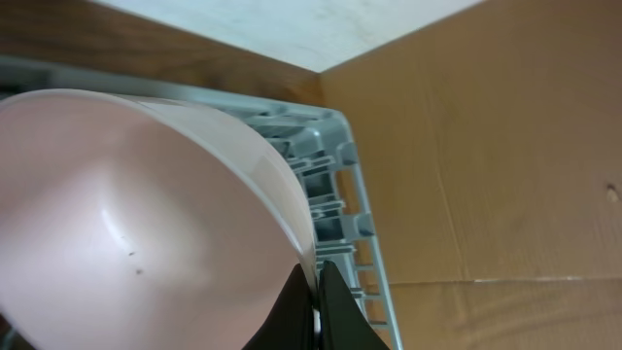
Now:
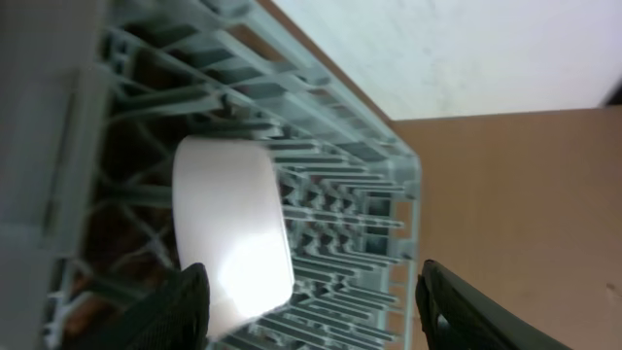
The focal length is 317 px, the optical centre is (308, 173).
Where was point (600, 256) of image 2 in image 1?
[588, 154]
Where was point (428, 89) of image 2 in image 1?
[329, 24]
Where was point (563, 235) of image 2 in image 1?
[541, 143]
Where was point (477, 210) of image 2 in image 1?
[439, 144]
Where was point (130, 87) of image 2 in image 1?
out of view
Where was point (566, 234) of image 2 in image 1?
[544, 141]
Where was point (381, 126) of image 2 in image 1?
[244, 101]
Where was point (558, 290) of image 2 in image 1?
[552, 207]
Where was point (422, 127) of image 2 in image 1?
[352, 69]
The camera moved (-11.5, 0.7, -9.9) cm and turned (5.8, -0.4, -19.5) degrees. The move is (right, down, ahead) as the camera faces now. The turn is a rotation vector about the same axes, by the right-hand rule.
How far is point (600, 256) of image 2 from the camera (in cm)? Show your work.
Match in image 1: (588, 154)
Lens distortion: small
Corrected for the turn = (588, 154) rotated by (-5.8, 0.4, 19.5) degrees = (581, 282)
Disparity in y = 282 − 256 = 26 px
Pixels from centre = 282 − 173 = 109 px
Depth = (focal length × move down − pixels from centre × move ahead) ÷ disparity = (317 × 0.7 − 109 × (-9.9)) ÷ 26 = (221.9 − (-1079.1)) ÷ 26 = 1301 ÷ 26 = 50.0 cm
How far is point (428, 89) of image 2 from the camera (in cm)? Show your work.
Match in image 1: (329, 24)
Lens distortion: small
Corrected for the turn = (329, 24) rotated by (-5.8, 0.4, 19.5) degrees = (372, 76)
Disparity in x = 372 − 428 = -56 px
Pixels from centre = 372 − 308 = 64 px
Depth = (focal length × move right − pixels from centre × move ahead) ÷ disparity = (317 × (-11.5) − 64 × (-9.9)) ÷ (-56) = (-3645.5 − (-633.6)) ÷ (-56) = -3011.9 ÷ (-56) = 53.8 cm
